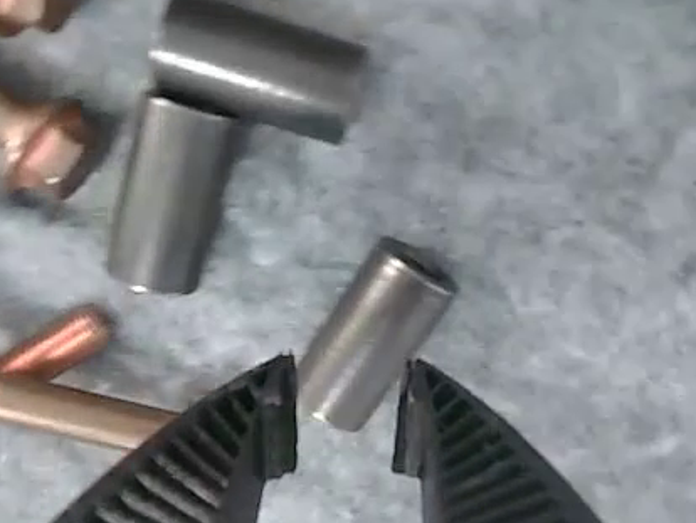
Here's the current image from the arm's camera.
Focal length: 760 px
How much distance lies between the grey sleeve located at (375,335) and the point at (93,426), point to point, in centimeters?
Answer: 5.9
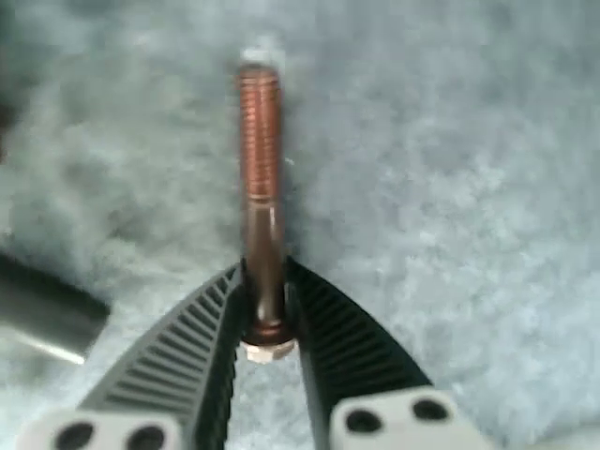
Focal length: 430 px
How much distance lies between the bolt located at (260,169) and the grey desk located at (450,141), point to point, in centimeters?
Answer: 4.9
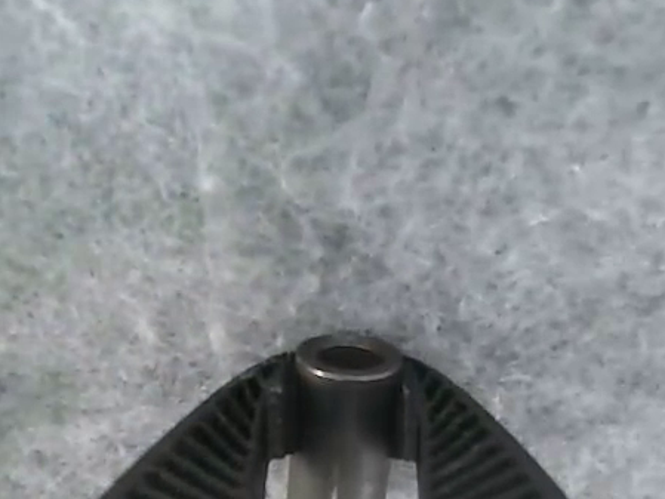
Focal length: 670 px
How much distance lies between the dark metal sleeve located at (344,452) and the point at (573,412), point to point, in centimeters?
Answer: 4.4
